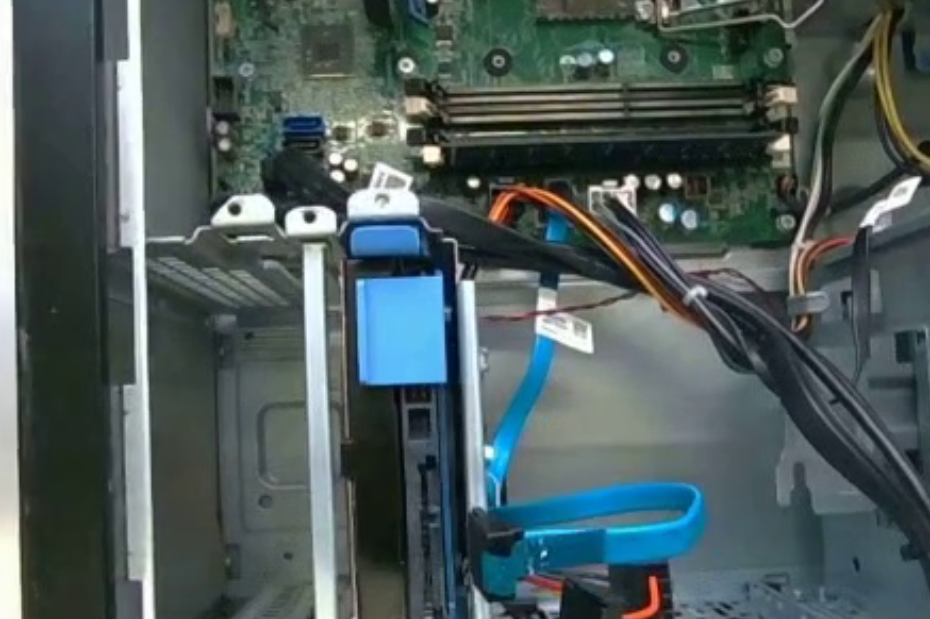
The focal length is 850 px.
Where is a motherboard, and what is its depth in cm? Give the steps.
Position in the image: (477, 15)
Edges: (211, 41), (790, 41)
Apparent size = 790 − 211 = 579 px
Actual size ≈ 24.6 cm
Depth = focal length × actual size / apparent size = 850 × 24.6 / 579 = 36.1 cm
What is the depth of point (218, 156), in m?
0.349
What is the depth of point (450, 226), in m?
0.284
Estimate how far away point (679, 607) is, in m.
0.346
